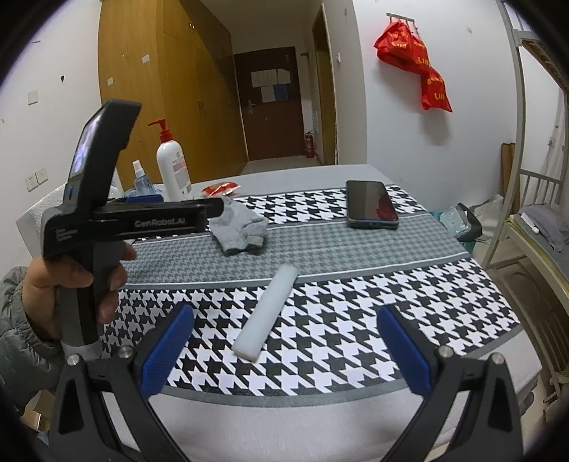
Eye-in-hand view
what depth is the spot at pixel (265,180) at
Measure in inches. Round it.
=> 20 inches
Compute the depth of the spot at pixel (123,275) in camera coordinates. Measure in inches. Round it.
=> 6 inches
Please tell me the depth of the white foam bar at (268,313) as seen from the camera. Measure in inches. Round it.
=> 7 inches
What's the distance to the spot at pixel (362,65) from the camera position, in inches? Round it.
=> 38 inches
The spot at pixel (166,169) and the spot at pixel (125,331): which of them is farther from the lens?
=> the spot at pixel (166,169)
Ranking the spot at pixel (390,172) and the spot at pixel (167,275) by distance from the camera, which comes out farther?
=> the spot at pixel (390,172)
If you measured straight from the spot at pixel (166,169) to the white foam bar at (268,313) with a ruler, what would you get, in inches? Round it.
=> 14 inches
